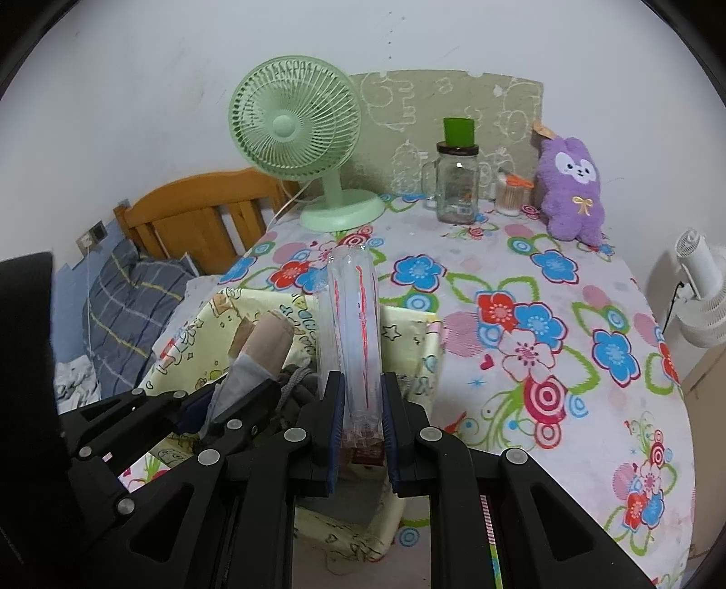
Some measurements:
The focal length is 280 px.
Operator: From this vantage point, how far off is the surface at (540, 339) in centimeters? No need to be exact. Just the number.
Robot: 26
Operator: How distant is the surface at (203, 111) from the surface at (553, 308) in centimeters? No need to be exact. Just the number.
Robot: 88
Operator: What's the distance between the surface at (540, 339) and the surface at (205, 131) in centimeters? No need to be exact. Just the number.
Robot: 87
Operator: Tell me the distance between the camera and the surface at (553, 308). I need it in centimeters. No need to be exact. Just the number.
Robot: 29
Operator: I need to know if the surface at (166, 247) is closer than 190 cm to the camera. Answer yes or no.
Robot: Yes.
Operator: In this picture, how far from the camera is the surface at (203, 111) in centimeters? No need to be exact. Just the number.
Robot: 52
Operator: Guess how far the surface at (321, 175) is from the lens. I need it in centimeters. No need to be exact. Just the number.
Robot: 42
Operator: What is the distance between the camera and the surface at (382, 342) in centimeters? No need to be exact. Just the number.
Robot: 21
